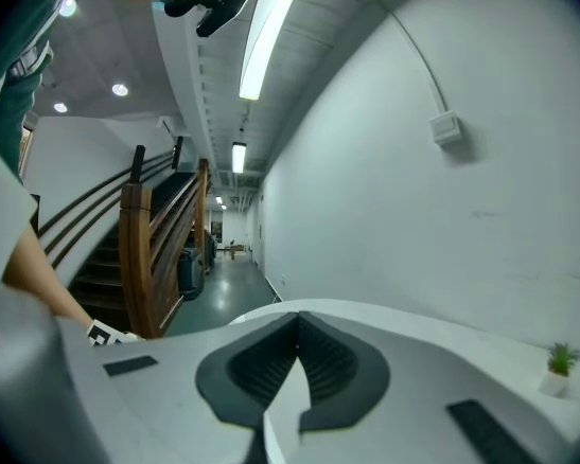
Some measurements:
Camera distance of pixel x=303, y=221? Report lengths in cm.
138.4 cm.

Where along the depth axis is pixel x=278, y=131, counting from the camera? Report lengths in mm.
2321 mm.

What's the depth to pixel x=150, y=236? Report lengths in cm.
104.2 cm.

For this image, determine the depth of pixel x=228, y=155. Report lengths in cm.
310.9 cm.

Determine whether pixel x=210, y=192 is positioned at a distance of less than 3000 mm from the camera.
No.

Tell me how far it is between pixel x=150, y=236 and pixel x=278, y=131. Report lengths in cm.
226.7 cm.

